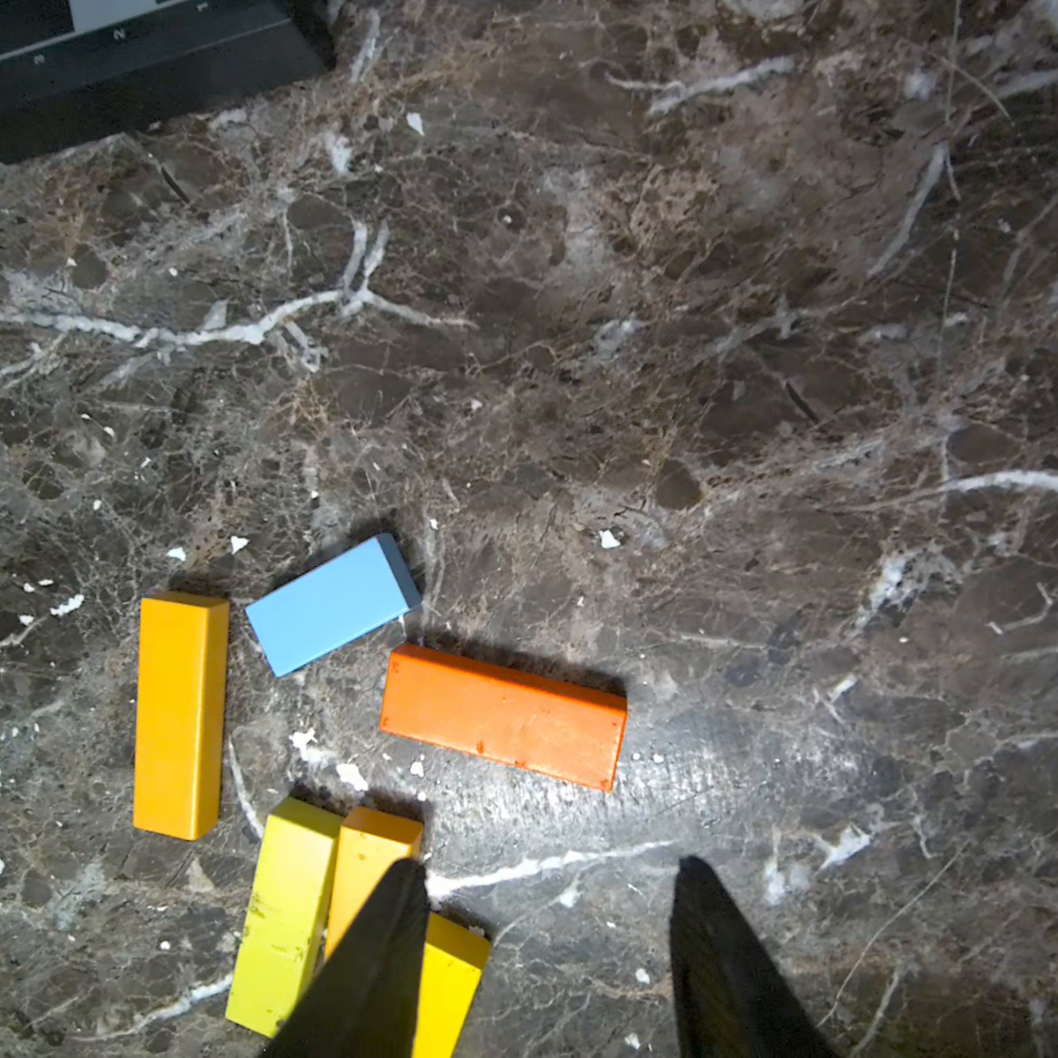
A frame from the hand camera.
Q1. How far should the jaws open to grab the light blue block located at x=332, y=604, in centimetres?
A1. My estimate is 2.8 cm.

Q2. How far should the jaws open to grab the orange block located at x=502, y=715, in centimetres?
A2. My estimate is 3.2 cm.

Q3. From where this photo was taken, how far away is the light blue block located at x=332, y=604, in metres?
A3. 0.217 m from the camera.

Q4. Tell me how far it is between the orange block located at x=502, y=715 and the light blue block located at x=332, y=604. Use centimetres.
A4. 7.2 cm

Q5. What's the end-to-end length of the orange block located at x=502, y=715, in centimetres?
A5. Approximately 8.7 cm.

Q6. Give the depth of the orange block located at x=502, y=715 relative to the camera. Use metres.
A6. Approximately 0.213 m.

